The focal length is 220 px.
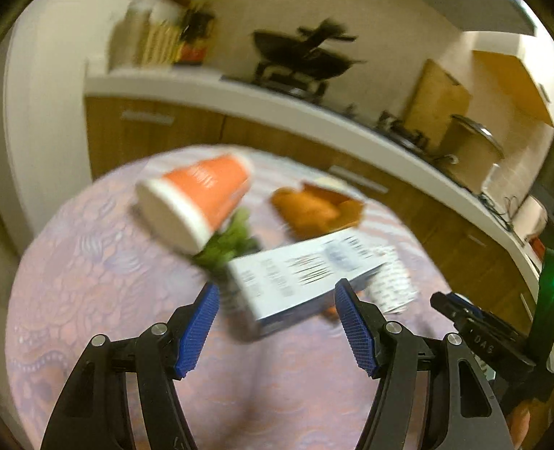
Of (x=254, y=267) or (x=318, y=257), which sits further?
(x=318, y=257)

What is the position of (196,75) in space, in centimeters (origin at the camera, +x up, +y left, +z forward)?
(35.5, 19.1, 41.3)

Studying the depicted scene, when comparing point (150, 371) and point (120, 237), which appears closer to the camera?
point (150, 371)

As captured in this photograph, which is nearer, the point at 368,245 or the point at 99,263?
the point at 99,263

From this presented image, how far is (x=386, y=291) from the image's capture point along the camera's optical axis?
0.223 meters

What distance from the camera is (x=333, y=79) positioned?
2.549ft

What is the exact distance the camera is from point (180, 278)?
176mm

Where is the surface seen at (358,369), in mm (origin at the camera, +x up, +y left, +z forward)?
(-130, -73, 160)

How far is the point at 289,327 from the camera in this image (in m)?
0.176

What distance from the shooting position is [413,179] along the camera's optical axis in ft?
1.383

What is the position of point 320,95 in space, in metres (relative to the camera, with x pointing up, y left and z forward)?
(0.409, -0.137, 0.609)

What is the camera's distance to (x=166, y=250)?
19.0 cm

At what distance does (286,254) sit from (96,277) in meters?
0.170

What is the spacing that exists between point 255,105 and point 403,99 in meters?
0.823

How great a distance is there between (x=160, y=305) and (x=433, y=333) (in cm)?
31.1

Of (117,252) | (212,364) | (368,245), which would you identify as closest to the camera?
(212,364)

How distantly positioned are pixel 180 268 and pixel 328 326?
0.475 ft

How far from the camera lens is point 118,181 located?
0.749 feet

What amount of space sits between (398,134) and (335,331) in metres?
0.686

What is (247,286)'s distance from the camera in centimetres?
14.8

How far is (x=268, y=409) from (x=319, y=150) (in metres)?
0.421

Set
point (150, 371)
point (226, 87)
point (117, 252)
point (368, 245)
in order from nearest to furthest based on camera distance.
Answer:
point (150, 371)
point (117, 252)
point (368, 245)
point (226, 87)

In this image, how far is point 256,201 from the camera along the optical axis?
0.285m
